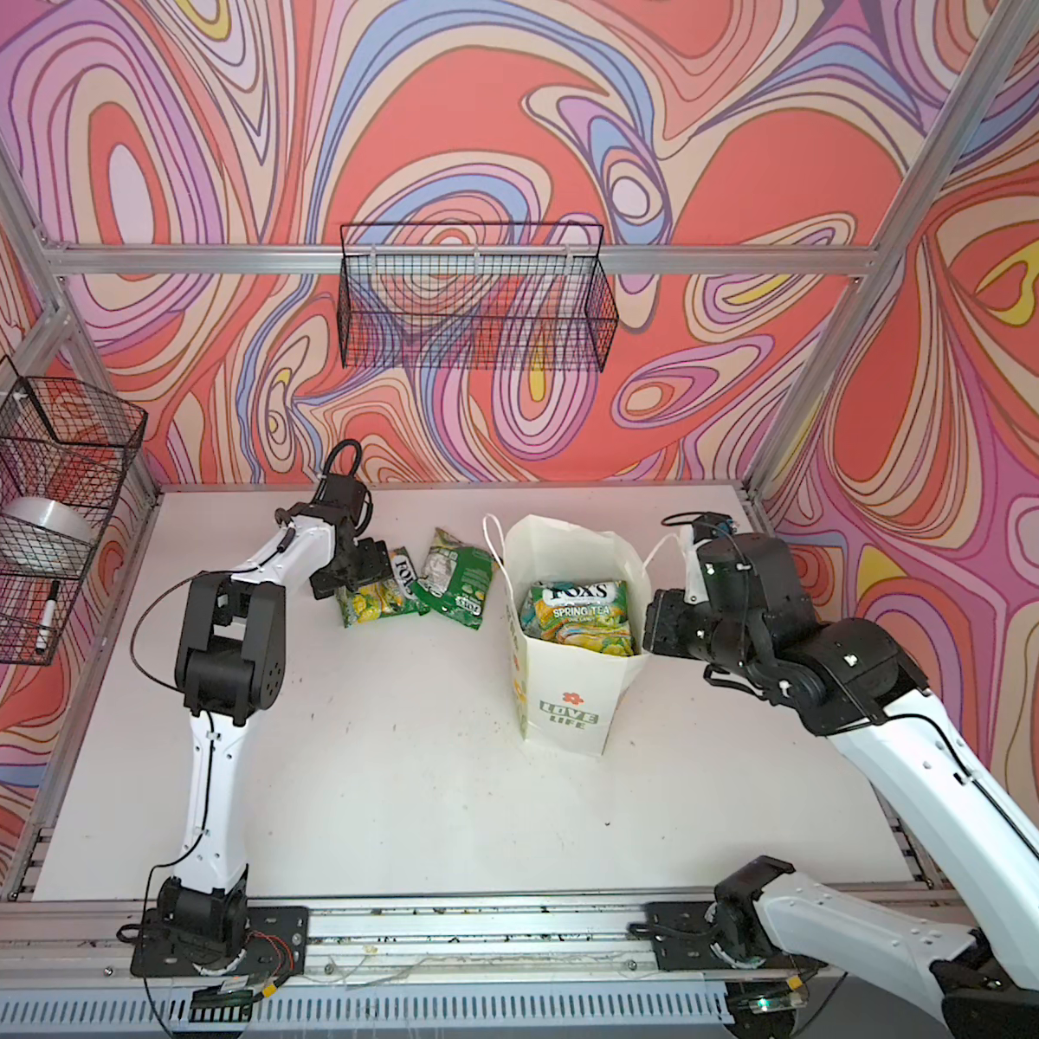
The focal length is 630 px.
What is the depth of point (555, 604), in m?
0.813
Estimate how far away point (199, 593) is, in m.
0.620
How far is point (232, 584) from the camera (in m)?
0.640
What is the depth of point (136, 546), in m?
1.202
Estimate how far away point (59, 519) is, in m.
0.743
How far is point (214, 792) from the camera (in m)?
0.632
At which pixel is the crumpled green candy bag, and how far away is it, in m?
(455, 582), 1.045 m
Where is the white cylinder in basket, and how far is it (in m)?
(35, 524), 0.699 m
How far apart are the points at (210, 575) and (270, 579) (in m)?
0.058
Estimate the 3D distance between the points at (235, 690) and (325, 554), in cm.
23.1
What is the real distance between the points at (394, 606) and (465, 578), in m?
0.127
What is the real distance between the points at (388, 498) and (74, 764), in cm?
68.2
